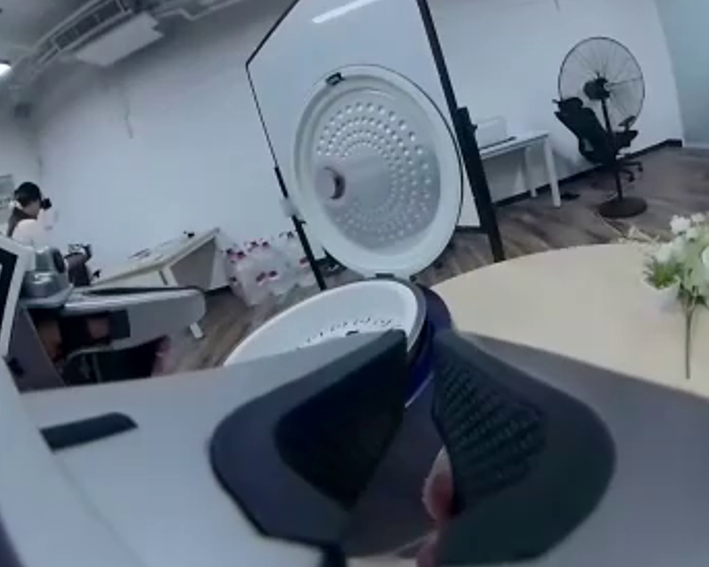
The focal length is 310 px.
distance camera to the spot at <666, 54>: 178.5 cm
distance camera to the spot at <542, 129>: 252.5 cm
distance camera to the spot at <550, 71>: 223.7 cm
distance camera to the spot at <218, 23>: 241.0 cm
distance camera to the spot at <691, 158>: 192.5 cm
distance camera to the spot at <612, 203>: 196.5 cm
